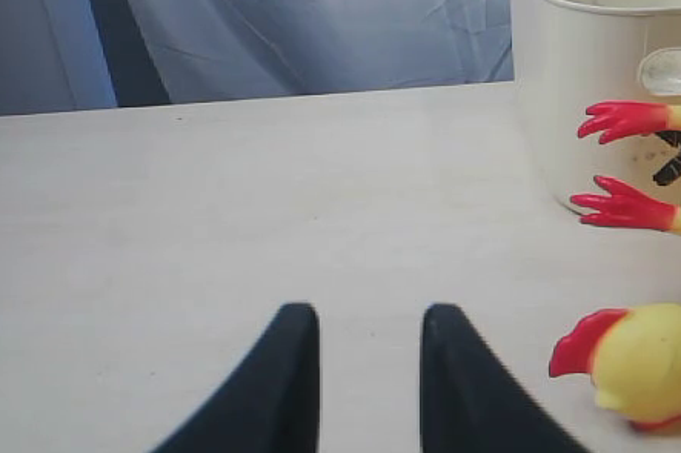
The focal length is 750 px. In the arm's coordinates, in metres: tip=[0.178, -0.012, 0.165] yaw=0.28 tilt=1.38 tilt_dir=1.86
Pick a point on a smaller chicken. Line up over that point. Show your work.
Smaller chicken: at (664, 364)
Spot straight below the gripper: below the picture
Error right in the picture ≈ 0.112 m
Error up in the picture ≈ 0.134 m
Picture right, in the arm's axes = (cos(yaw), sin(yaw)) = (cos(0.28), sin(0.28)) = (0.961, 0.276)
Picture up, in the arm's axes = (-sin(yaw), cos(yaw)) = (-0.276, 0.961)
Move = error right × picture right + error up × picture up = 0.112 × (0.961, 0.276) + 0.134 × (-0.276, 0.961) = (0.071, 0.160) m
Target = tip + move = (0.178, -0.012) + (0.071, 0.160) = (0.249, 0.148) m
Distance to move = √(0.071² + 0.160²) = 0.175 m
Lined up before moving (within 0.02 m)? 0.175 ≥ 0.02, so no
